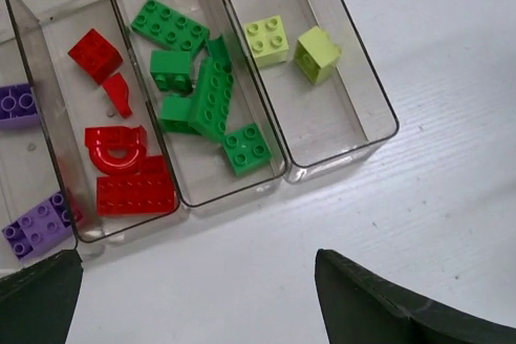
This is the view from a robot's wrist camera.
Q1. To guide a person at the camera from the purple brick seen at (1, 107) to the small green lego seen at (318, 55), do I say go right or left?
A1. Right.

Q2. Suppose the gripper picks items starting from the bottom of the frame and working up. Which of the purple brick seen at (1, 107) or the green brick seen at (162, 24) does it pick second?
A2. The green brick.

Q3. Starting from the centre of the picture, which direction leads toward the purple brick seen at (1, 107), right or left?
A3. Left.

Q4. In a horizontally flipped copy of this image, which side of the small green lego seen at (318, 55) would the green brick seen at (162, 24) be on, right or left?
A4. Right.

